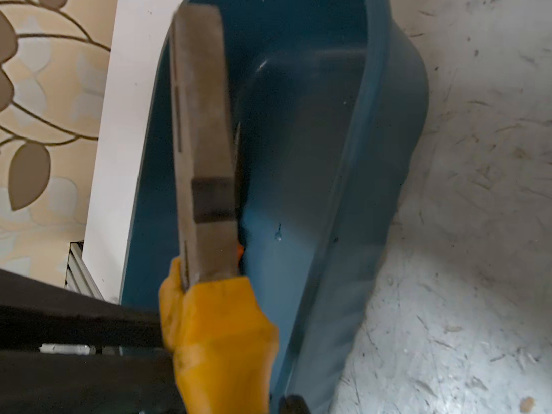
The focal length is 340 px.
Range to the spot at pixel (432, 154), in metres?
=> around 0.157 m
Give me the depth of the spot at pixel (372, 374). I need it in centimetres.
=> around 16.6 cm
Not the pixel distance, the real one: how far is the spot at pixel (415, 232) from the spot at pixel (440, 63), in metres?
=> around 0.068 m
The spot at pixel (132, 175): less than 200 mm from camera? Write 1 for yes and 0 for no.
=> 0
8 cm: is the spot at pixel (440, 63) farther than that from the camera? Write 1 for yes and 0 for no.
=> 1
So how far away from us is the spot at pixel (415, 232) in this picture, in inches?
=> around 6.2 in
